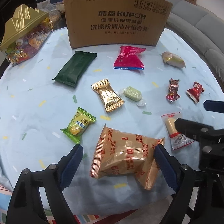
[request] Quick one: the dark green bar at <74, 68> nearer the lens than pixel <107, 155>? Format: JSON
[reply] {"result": false}
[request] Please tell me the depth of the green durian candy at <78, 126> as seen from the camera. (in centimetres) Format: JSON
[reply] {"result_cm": 12.8}
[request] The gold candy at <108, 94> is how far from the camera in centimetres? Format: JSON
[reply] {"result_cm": 15.6}
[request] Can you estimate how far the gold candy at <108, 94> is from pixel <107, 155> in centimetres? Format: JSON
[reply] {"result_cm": 8.8}
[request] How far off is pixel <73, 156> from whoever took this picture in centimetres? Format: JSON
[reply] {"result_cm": 8.5}
